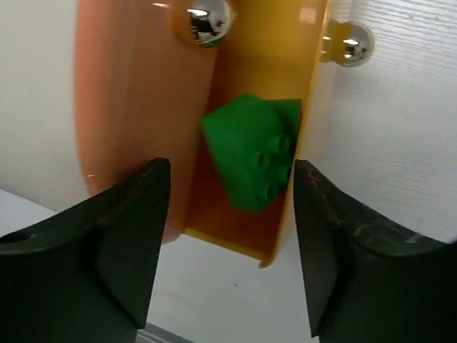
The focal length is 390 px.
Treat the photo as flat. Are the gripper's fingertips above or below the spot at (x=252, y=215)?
above

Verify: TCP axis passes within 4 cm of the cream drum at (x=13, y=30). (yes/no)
no

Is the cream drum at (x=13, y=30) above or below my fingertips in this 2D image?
above

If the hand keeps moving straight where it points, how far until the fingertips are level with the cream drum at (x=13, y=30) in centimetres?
1.2

